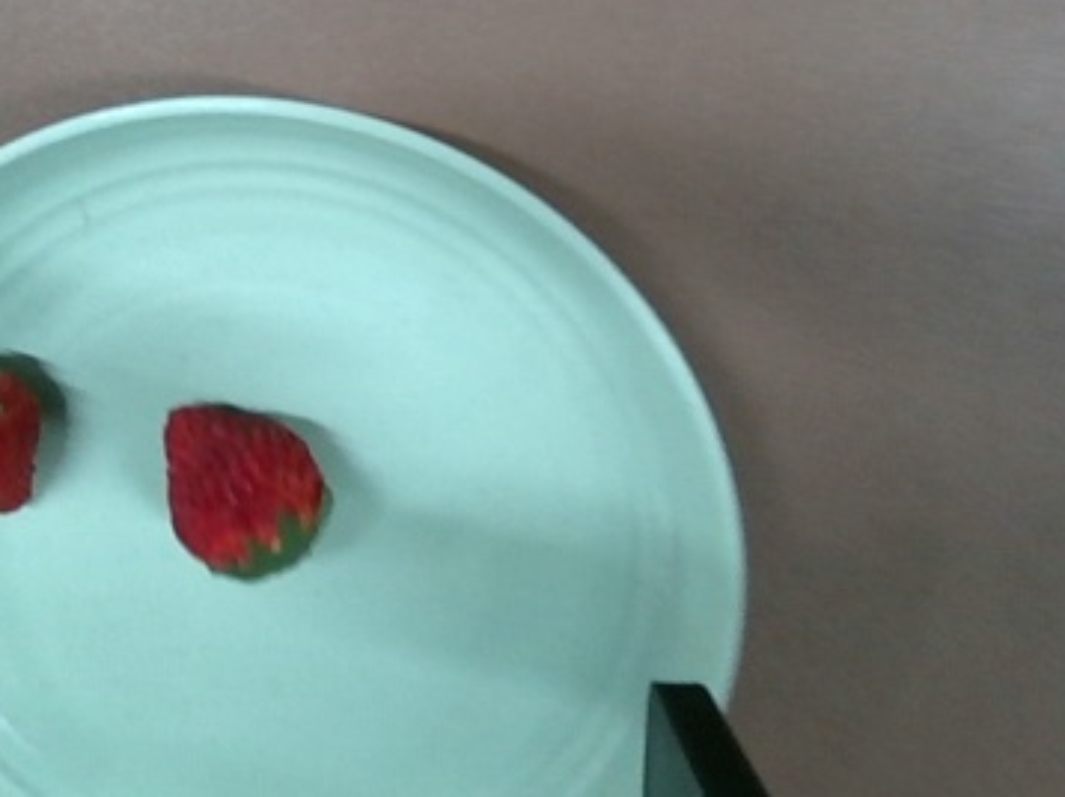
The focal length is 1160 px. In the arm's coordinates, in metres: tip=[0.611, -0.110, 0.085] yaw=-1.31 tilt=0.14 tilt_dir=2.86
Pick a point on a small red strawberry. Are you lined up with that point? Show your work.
Small red strawberry: at (248, 498)
Where the gripper would land: (362, 513)
Gap right in the image: about -0.019 m
Gap up in the image: about 0.013 m
Image right, in the arm's axes = (cos(yaw), sin(yaw)) = (cos(-1.31), sin(-1.31)) = (0.258, -0.966)
Image up, in the arm's axes = (-sin(yaw), cos(yaw)) = (0.966, 0.258)
Move = gap right * image right + gap up * image up = -0.019 * (0.258, -0.966) + 0.013 * (0.966, 0.258) = (0.008, 0.022) m
Goal = tip + move = (0.611, -0.110) + (0.008, 0.022) = (0.619, -0.088) m
Length of the move = sqrt(0.008^2 + 0.022^2) = 0.023 m
Lined up (within 0.02 m)? 0.023 >= 0.02, so no
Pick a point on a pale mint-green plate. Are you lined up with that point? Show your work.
Pale mint-green plate: at (334, 780)
Where the gripper would land: (362, 513)
Gap right in the image: about -0.008 m
Gap up in the image: about -0.065 m
Image right, in the arm's axes = (cos(yaw), sin(yaw)) = (cos(-1.31), sin(-1.31)) = (0.258, -0.966)
Image up, in the arm's axes = (-sin(yaw), cos(yaw)) = (0.966, 0.258)
Move = gap right * image right + gap up * image up = -0.008 * (0.258, -0.966) + (-0.065) * (0.966, 0.258) = (-0.065, -0.009) m
Goal = tip + move = (0.611, -0.110) + (-0.065, -0.009) = (0.546, -0.119) m
Length of the move = sqrt((-0.065)^2 + (-0.009)^2) = 0.066 m
Lined up (within 0.02 m)? 0.066 >= 0.02, so no
